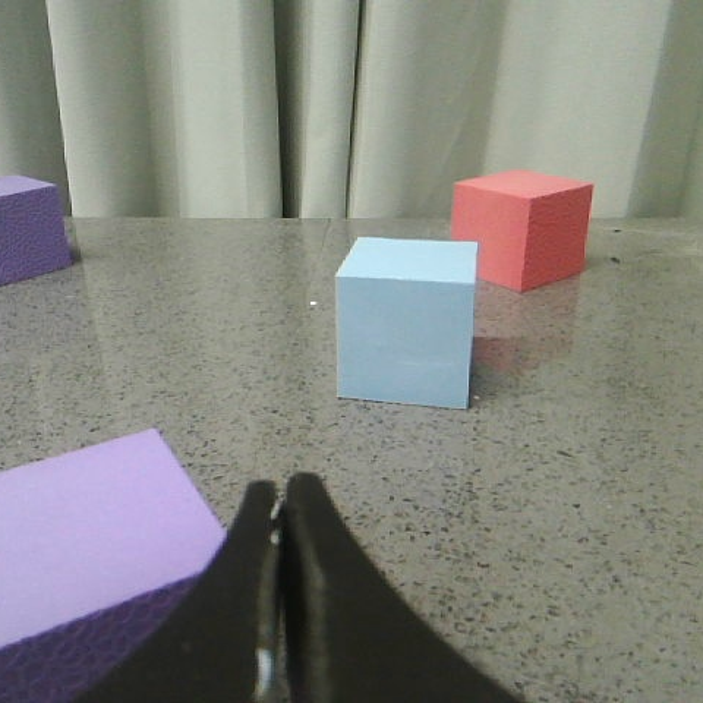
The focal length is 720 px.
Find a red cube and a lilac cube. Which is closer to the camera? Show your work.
Red cube: at (523, 227), depth: about 43.6 cm
Lilac cube: at (60, 563), depth: about 15.5 cm
Depths: 15.5 < 43.6
Answer: lilac cube
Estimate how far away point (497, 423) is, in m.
0.309
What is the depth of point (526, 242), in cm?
43.8
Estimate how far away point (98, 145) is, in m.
0.643
